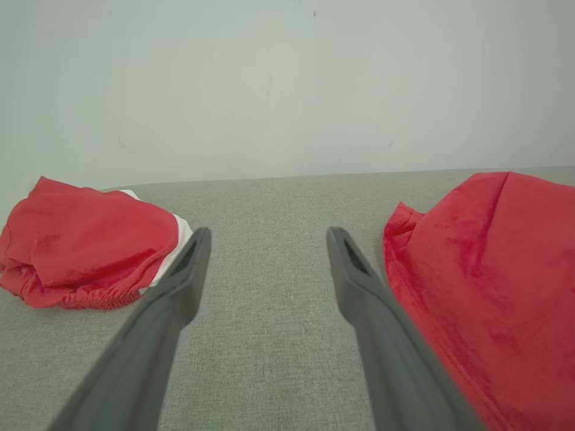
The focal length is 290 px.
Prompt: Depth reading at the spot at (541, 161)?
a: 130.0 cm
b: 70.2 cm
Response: b

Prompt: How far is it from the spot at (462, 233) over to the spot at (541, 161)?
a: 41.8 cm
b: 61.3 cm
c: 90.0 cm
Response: b

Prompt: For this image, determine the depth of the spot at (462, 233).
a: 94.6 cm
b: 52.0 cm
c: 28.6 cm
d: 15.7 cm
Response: c

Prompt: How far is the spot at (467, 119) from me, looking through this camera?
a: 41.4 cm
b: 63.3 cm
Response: b

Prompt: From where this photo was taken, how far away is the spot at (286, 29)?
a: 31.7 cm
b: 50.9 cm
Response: b

